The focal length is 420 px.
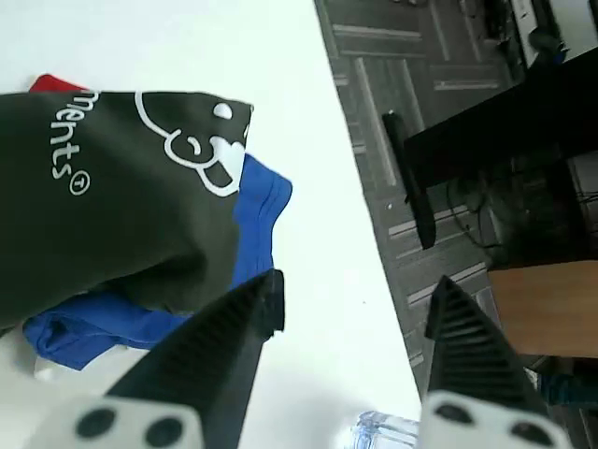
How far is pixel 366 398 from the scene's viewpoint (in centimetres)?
38.4

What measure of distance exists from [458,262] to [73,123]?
1569mm

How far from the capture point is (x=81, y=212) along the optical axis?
20.4 cm

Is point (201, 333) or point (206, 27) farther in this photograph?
point (206, 27)

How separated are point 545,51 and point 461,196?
2.538 feet

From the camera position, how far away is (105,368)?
280 millimetres

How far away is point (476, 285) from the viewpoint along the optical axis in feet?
5.389

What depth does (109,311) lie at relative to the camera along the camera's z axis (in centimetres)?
21.7

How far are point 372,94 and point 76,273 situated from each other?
1.474m

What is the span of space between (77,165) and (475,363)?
201 mm

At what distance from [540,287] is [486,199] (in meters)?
0.409

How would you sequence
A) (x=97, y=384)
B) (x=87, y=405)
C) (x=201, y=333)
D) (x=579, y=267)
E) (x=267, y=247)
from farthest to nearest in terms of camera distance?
(x=579, y=267) > (x=267, y=247) > (x=97, y=384) > (x=201, y=333) > (x=87, y=405)

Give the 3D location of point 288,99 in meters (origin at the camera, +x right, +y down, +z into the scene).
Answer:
(-0.018, -0.119, 0.400)

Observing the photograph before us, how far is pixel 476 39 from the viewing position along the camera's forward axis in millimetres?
1994

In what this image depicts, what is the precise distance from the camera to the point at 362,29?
1582 millimetres

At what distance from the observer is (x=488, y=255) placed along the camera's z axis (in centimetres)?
171.5

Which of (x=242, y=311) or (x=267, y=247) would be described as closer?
(x=242, y=311)

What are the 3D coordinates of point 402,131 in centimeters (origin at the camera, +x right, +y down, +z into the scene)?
(34.5, -33.9, 153.1)

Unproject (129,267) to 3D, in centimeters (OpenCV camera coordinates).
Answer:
(-8.2, 1.9, 19.5)

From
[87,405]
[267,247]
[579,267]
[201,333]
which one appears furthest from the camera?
[579,267]

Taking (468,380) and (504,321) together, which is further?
(504,321)

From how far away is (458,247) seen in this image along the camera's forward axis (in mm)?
1624

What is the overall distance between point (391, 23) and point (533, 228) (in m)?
1.093
